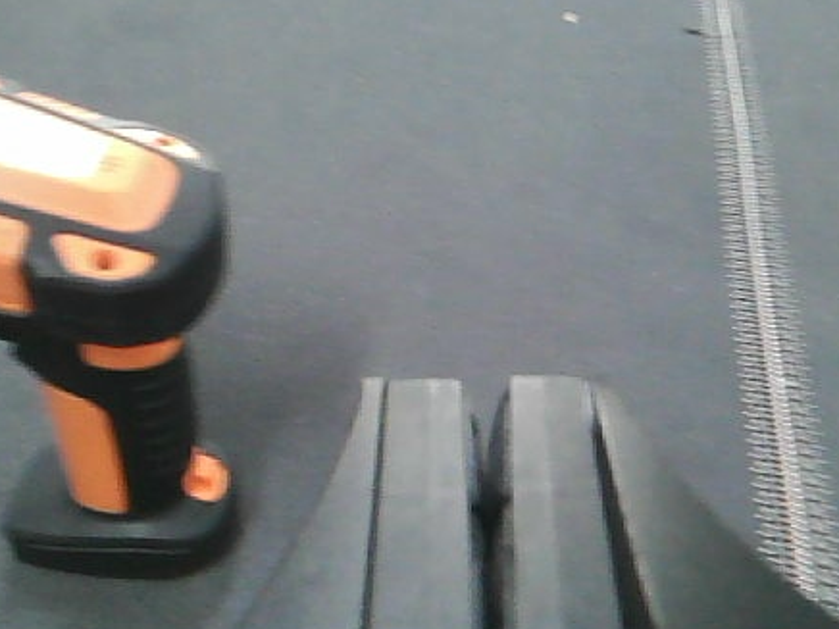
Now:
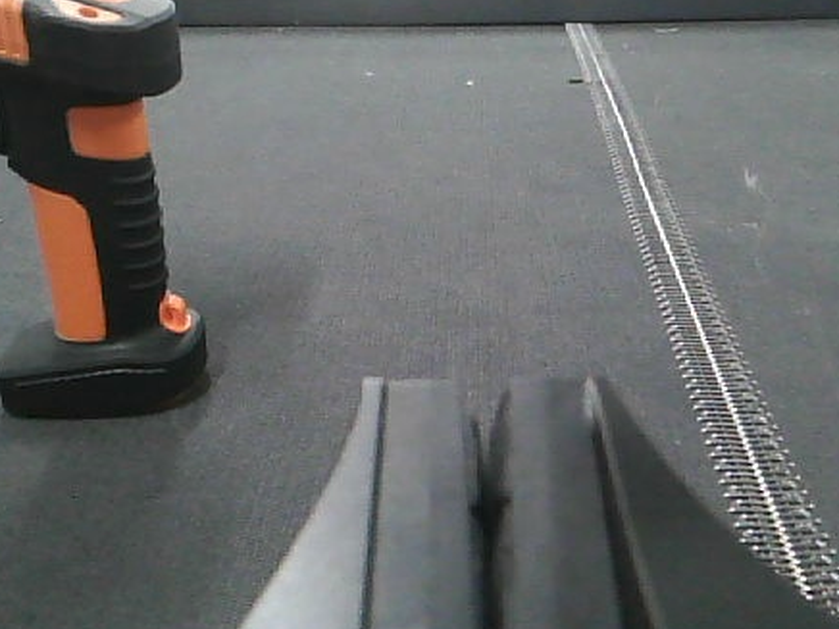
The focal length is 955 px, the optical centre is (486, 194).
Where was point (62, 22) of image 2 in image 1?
[67, 284]
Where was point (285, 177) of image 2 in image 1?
[348, 166]
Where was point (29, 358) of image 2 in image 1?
[43, 515]
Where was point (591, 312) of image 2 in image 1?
[676, 470]
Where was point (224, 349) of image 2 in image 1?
[259, 469]
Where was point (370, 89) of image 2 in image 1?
[454, 11]
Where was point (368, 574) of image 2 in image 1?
on the gripper
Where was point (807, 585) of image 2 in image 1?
out of view
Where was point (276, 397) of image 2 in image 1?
hidden
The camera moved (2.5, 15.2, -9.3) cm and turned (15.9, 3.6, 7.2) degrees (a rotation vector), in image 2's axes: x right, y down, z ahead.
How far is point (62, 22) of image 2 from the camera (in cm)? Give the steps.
In image 1: (67, 284)
Lens distortion: small
Without the rotation = (67, 284) rotated by (-15.9, -3.6, -7.2) degrees = (-9, 637)
Parallax in y = 637 - 22 = 615 px
Pixels from centre = 637 - 194 = 443 px
Depth = (focal length * move down - pixels from centre * move ahead) / parallax = (955 * 15.2 - 443 * (-9.3)) / 615 = (14516 - (-4119.9)) / 615 = 18635.9 / 615 = 30.3 cm
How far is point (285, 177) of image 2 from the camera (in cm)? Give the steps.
In image 1: (348, 166)
Lens distortion: small
Without the rotation = (348, 166) rotated by (-15.9, -3.6, -7.2) degrees = (295, 459)
Parallax in y = 459 - 177 = 282 px
Pixels from centre = 459 - 194 = 265 px
Depth = (focal length * move down - pixels from centre * move ahead) / parallax = (955 * 15.2 - 265 * (-9.3)) / 282 = (14516 - (-2464.5)) / 282 = 16980.5 / 282 = 60.2 cm
